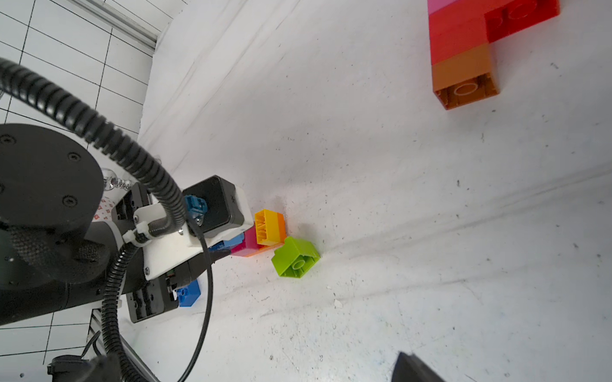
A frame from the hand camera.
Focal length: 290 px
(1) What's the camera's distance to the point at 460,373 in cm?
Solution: 19.9 centimeters
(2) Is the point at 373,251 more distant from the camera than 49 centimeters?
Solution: no
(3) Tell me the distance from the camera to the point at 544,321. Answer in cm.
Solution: 18.4 centimeters
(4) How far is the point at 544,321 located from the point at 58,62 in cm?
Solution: 93.7 centimeters
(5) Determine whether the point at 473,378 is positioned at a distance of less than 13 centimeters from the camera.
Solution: no
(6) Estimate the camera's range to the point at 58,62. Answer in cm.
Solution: 63.2 centimeters
